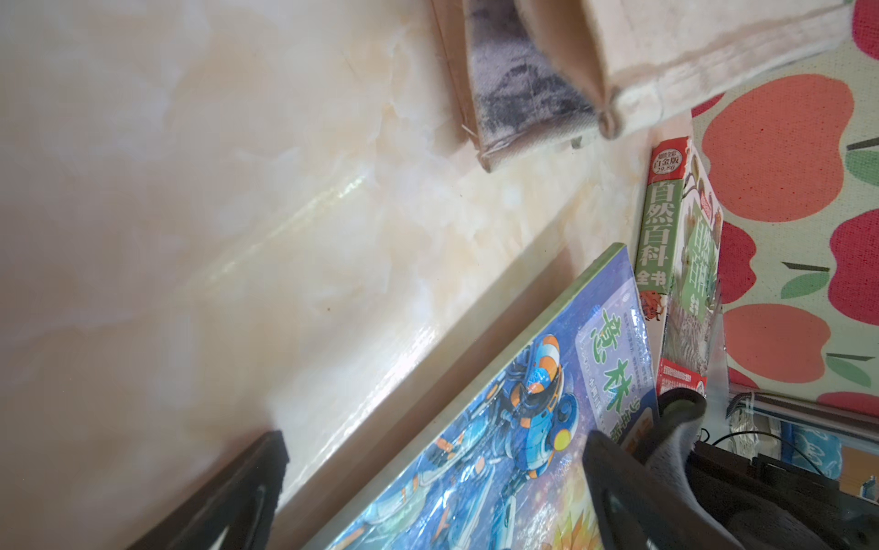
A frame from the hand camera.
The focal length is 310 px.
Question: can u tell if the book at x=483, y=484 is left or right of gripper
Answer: right

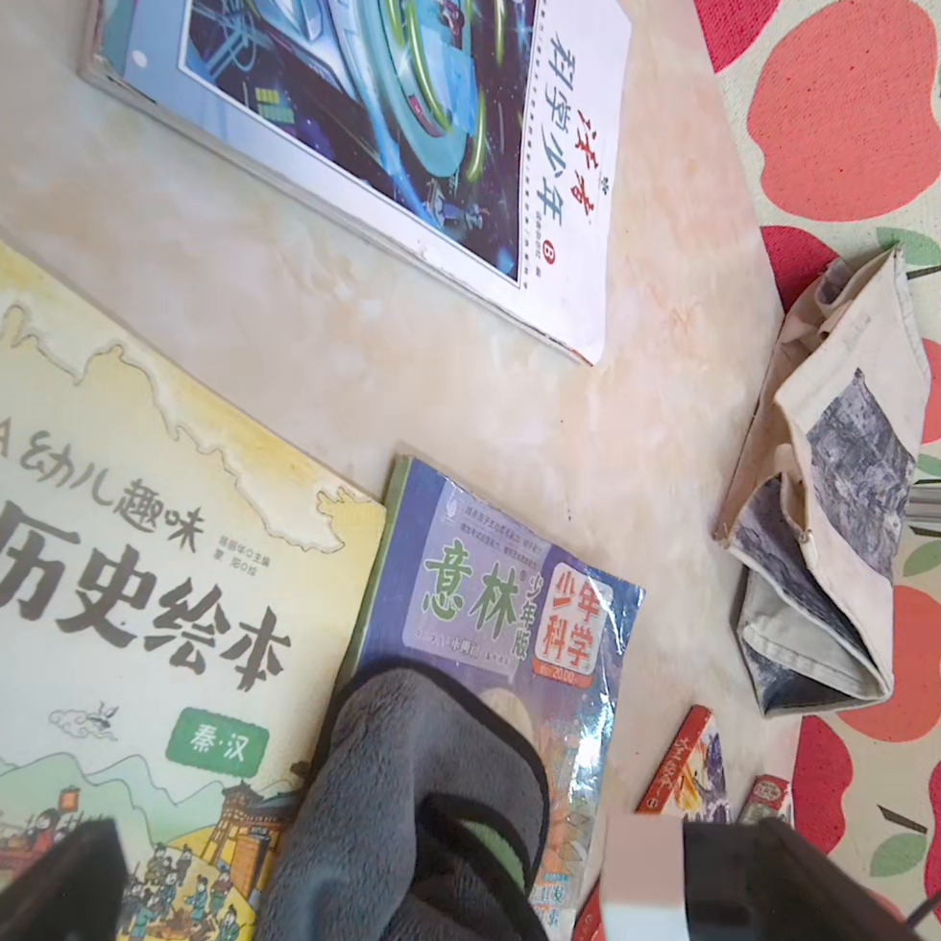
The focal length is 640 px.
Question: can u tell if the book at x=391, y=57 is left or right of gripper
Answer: left

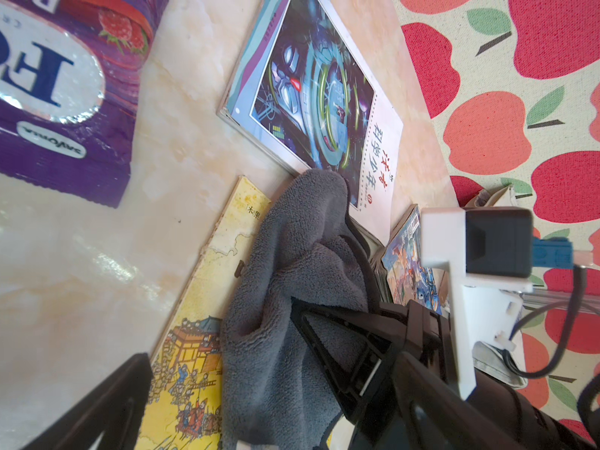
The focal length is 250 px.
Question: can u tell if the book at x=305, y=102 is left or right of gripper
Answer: right

